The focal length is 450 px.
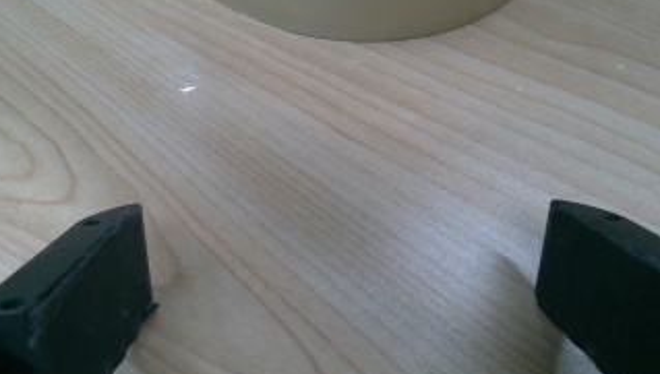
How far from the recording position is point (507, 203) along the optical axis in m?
0.112

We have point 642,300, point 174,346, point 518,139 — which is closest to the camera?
point 642,300

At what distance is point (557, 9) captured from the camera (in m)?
0.147

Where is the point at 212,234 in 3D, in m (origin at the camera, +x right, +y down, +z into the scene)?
(-0.028, 0.011, 0.104)

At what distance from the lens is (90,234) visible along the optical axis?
0.069 metres

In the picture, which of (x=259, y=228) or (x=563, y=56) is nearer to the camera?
(x=259, y=228)

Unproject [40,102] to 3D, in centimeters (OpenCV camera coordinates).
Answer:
(-8.0, -2.4, 12.0)

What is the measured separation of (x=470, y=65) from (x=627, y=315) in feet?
0.276

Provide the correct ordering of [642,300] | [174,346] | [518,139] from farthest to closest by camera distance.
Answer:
[518,139] → [174,346] → [642,300]

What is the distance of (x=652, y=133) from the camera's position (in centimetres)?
12.5

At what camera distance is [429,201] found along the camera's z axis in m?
0.112

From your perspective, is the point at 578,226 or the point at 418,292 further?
the point at 418,292

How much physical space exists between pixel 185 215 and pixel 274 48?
2.29 inches

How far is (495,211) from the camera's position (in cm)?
11.1

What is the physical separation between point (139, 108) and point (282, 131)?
0.132 feet

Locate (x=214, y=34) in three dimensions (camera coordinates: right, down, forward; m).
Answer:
(-0.035, -0.047, 0.135)

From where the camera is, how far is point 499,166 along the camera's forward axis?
4.62 inches

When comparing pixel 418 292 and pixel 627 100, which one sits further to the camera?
pixel 627 100

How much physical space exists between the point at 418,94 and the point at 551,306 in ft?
0.211

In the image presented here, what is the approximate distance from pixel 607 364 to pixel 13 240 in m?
0.123

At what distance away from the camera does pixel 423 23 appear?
13.4 centimetres

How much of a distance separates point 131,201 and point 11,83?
0.183 ft

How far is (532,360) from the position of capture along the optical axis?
0.095 m
